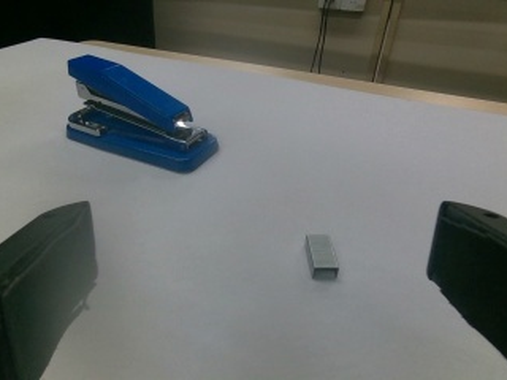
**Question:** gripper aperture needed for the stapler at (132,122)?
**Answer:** 2.3 inches

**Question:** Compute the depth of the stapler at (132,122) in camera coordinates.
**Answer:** 10.7 inches

